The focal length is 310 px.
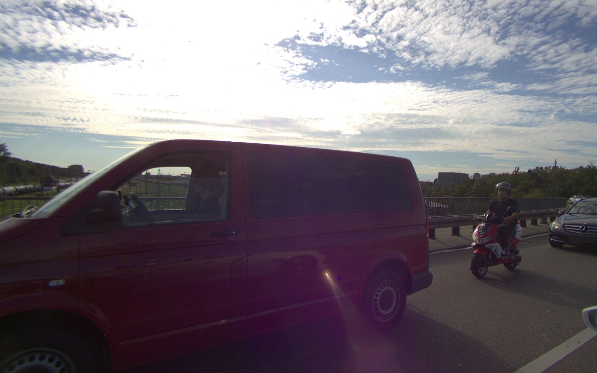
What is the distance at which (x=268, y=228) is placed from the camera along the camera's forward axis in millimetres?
2617

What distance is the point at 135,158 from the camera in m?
2.22

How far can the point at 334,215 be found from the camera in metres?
3.00

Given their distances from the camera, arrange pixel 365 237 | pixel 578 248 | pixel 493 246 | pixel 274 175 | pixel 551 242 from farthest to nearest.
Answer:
pixel 551 242 → pixel 578 248 → pixel 493 246 → pixel 274 175 → pixel 365 237

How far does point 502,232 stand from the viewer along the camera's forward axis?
5.68 meters

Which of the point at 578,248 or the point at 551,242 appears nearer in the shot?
the point at 578,248

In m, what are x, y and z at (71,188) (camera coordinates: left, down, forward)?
(1.50, 0.00, 2.01)

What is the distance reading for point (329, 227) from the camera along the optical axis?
2.96 m

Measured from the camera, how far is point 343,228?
9.95 feet

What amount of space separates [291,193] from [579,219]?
8365 mm

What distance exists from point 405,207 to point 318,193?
51.7 inches

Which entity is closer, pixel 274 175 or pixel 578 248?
pixel 274 175

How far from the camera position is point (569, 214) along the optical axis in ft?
27.5

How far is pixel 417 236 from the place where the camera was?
3677mm

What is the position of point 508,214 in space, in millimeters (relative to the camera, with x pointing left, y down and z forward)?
(-3899, 459, 5734)

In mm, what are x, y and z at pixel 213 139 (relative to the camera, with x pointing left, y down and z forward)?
(755, -412, 2651)

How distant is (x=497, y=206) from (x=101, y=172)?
6614mm

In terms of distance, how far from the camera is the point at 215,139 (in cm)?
271

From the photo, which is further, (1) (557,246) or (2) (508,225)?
(1) (557,246)

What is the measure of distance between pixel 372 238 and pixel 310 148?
1134 mm

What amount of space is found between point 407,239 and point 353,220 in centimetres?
89

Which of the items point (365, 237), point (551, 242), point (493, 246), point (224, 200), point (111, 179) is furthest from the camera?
point (551, 242)

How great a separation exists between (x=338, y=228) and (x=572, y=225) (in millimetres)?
8697
